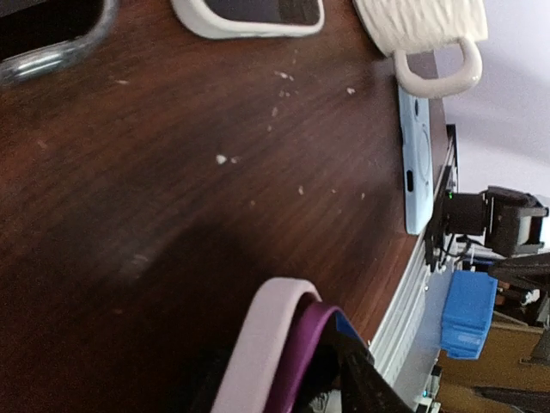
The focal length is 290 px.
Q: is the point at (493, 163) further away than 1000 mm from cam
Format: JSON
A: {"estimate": false}
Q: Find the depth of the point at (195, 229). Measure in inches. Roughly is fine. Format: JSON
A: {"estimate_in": 3}
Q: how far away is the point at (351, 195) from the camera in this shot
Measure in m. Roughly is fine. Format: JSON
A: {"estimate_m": 0.16}
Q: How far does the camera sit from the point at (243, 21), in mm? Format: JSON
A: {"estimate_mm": 78}
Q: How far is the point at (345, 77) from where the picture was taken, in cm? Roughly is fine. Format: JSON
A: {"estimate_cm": 15}
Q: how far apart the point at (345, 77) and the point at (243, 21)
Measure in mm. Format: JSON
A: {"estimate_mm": 90}
